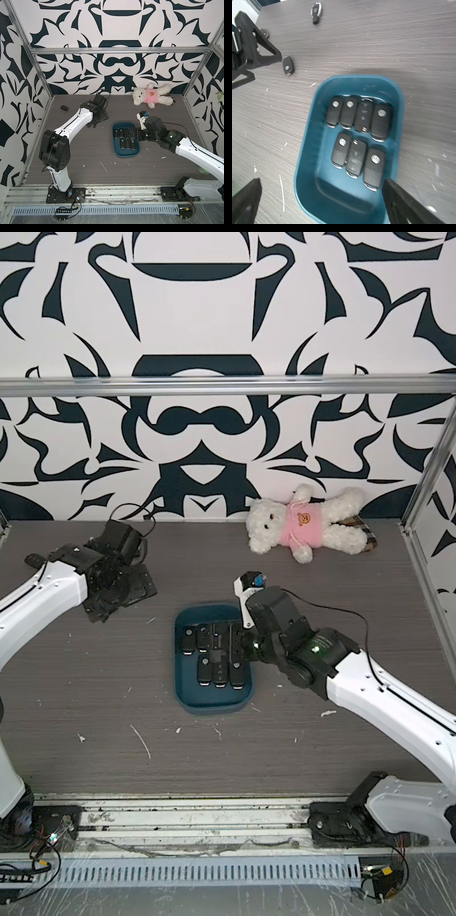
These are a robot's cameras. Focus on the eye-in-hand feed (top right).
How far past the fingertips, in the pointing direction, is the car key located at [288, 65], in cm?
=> 37.4 centimetres.
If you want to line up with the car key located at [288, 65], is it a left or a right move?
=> Left.
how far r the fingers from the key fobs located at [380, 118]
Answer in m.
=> 0.184 metres.
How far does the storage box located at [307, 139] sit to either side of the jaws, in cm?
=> 4.1 centimetres to the left.
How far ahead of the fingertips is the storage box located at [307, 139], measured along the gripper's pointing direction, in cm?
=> 14.5 centimetres.
